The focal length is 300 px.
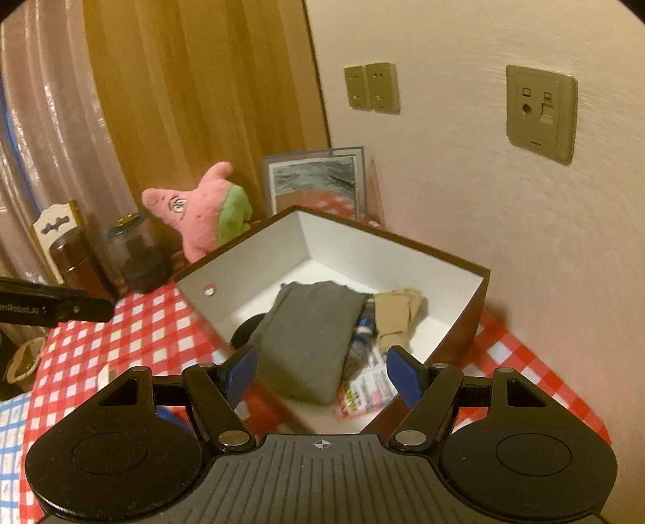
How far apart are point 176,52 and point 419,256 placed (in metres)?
0.64

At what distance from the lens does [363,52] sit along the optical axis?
0.42m

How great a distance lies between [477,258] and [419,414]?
15.28 inches

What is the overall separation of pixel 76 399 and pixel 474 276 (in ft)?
2.13

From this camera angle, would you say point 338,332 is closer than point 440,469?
No

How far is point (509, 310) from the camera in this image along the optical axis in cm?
35.7

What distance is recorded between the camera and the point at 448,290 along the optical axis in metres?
0.35

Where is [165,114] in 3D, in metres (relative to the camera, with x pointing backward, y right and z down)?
(-0.523, -0.340, -0.360)

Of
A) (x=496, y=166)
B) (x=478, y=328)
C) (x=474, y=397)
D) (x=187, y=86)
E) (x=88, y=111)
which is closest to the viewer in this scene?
(x=474, y=397)

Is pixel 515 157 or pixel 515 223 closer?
pixel 515 157

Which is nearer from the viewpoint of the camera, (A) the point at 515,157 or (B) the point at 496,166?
(A) the point at 515,157

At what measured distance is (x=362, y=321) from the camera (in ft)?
1.30

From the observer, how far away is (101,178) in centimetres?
115.7

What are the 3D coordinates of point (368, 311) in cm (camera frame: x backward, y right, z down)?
(-40.7, 6.4, 4.4)

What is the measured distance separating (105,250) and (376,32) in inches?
26.71

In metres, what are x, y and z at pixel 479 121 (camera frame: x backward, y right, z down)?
(-0.289, 0.189, -0.189)

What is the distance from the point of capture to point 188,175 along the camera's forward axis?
619mm

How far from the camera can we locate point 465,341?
1.035 ft

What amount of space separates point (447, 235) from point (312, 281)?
23.8 cm

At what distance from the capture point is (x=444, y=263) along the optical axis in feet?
1.10

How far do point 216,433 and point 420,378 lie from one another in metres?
0.07

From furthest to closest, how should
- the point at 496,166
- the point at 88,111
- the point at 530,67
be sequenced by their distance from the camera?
the point at 88,111
the point at 496,166
the point at 530,67

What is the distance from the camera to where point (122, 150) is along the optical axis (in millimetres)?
519
